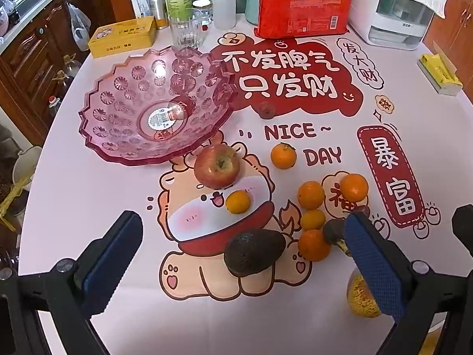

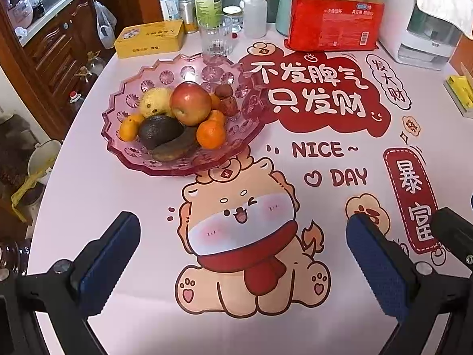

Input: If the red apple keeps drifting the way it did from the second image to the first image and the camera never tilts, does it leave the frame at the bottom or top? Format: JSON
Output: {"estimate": "bottom"}
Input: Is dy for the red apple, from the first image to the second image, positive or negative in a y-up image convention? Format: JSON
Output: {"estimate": "positive"}
